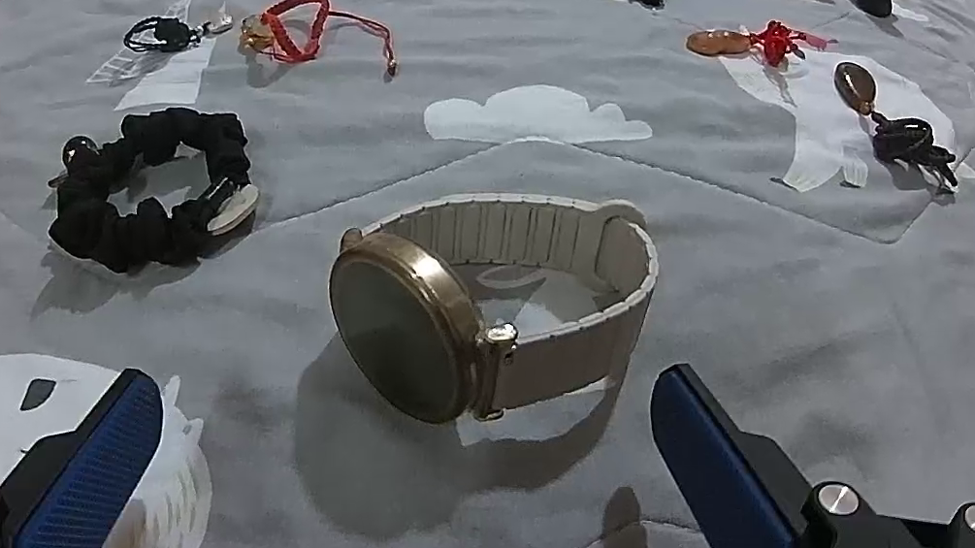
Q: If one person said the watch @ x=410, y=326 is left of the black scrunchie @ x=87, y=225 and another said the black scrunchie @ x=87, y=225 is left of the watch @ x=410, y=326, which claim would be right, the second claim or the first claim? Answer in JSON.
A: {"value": "the second claim"}
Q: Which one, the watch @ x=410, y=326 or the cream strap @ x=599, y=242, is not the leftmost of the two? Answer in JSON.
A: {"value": "the cream strap"}
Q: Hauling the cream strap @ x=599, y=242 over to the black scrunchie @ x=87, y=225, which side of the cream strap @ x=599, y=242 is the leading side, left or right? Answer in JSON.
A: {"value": "left"}
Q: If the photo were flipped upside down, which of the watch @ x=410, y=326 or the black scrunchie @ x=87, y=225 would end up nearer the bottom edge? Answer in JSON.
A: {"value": "the black scrunchie"}
